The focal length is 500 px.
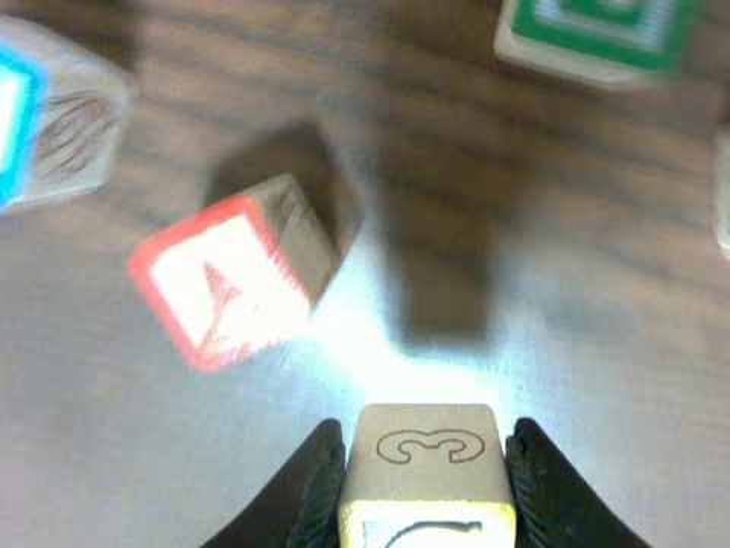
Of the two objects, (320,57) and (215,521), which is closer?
(320,57)

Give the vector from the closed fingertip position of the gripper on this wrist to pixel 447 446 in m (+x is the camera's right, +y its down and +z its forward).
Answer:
(0.005, -0.004, -0.011)

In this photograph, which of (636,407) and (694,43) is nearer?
(694,43)

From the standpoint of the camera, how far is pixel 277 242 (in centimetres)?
10.5

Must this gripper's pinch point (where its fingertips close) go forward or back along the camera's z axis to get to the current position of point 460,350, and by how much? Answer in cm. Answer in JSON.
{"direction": "forward", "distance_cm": 4.3}

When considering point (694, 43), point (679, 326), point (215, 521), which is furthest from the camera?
point (215, 521)

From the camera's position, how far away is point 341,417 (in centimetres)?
15.1

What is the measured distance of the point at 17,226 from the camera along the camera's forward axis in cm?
14.7

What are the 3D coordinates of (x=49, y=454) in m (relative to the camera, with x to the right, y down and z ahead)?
(-0.103, 0.059, 0.172)

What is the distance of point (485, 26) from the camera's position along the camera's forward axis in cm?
11.1

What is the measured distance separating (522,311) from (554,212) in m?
0.028

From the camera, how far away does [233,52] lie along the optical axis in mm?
122

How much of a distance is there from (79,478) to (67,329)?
0.055 metres

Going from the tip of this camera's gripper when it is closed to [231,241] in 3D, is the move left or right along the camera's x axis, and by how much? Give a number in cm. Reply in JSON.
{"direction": "left", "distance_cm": 3.6}

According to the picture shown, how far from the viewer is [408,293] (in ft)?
0.442

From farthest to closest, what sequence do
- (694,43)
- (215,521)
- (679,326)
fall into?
(215,521) → (679,326) → (694,43)

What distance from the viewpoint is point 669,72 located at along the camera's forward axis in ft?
0.352

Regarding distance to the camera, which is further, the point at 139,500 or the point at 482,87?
the point at 139,500

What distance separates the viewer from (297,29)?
0.388 feet

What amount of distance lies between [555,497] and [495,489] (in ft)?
0.035

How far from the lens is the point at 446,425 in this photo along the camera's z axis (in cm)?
9.0

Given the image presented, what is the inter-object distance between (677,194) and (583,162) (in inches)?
0.99

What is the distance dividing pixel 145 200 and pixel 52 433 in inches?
3.46

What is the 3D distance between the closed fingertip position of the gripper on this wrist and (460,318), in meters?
0.049

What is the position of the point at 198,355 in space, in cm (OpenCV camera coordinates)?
(-3.7, 1.8, 11.4)

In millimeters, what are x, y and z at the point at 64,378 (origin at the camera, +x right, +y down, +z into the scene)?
(-92, 32, 161)

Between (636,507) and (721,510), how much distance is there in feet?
0.086
